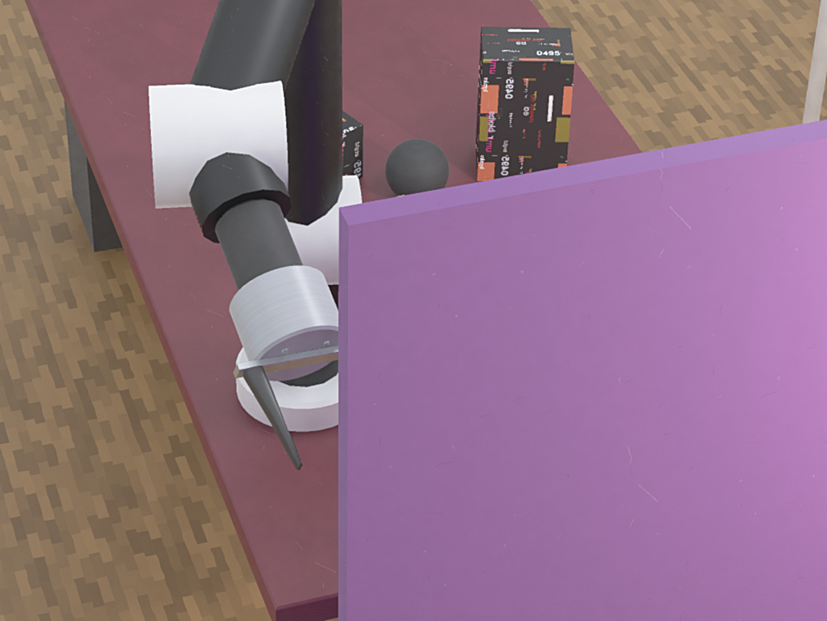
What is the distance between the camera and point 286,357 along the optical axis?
1686mm

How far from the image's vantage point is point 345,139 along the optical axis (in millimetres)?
2358

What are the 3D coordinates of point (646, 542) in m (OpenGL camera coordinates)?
(0.170, -0.170, -1.659)

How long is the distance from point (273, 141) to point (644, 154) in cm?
38.2

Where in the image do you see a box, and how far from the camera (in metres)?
(523, 100), 2.343 metres

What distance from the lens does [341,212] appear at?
1401mm

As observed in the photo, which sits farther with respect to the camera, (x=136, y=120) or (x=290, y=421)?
(x=136, y=120)

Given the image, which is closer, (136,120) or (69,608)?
(136,120)

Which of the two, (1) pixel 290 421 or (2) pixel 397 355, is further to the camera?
(1) pixel 290 421

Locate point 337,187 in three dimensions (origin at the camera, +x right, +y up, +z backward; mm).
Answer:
(-66, 107, -1971)

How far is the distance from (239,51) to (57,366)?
1.739 m

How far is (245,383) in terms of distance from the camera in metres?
2.086

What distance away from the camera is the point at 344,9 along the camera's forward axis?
267.8cm

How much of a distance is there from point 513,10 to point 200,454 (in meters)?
0.929

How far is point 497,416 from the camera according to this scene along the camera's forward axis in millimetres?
1531

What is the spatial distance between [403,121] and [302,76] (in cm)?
60.9

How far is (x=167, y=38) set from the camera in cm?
261.9

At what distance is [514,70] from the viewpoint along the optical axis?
2.321m
